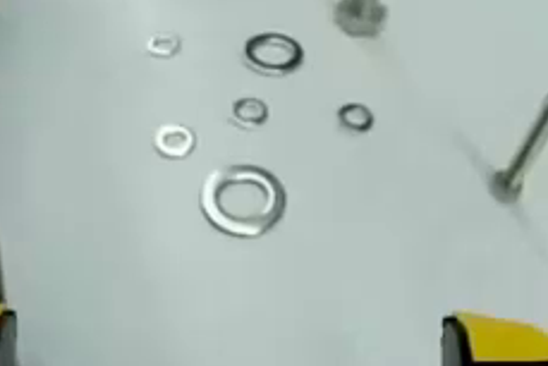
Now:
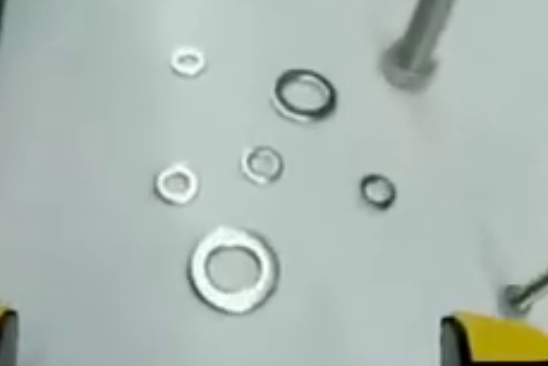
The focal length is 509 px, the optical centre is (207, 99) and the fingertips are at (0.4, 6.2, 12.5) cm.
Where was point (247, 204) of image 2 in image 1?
[241, 146]
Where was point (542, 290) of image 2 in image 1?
[526, 161]
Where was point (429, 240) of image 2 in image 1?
[410, 154]
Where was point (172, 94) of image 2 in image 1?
[153, 72]
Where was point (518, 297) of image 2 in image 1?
[507, 178]
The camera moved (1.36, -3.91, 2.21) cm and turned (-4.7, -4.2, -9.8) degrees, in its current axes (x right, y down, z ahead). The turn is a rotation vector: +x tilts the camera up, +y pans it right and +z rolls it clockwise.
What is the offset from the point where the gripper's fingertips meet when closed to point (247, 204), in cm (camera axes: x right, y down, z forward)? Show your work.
Same point in image 1: (241, 146)
Lens distortion: small
With the camera's turn undone = (241, 146) rotated by (4.7, 4.2, 9.8) degrees = (273, 113)
Parallax in y = 113 - 204 = -91 px
Pixels from centre = 113 - 99 = 14 px
Depth = (focal length * move down - pixels from centre * move ahead) / parallax = (509 * (-3.91) - 14 * 2.21) / (-91) = (-1990.19 - 30.94) / (-91) = -2021.13 / (-91) = 22.2 cm
Right of the camera = (x - centre x) * depth / focal length = (247 - 207) * 22.2 / 509 = 1.7 cm
Down from the camera = (y - centre y) * depth / focal length = (204 - 99) * 22.2 / 509 = 4.6 cm
From the fingertips = (right, down, depth) - fingertips = (1.7, 4.6, 22.2) - (0.4, 6.2, 12.5) = (1.3, -1.6, 9.7) cm
Between the fingers? no
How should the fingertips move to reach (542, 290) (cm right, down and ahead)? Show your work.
Same point in image 1: (526, 161)
Lens distortion: too large to triangulate
Depth by eye: about 16.3 cm
Right of the camera: about 13.5 cm
Down from the camera: about 7.8 cm
From the fingertips = (right, down, depth) - fingertips = (13.5, 7.8, 16.3) - (0.4, 6.2, 12.5) = (13.1, 1.6, 3.8) cm
Between the fingers? no
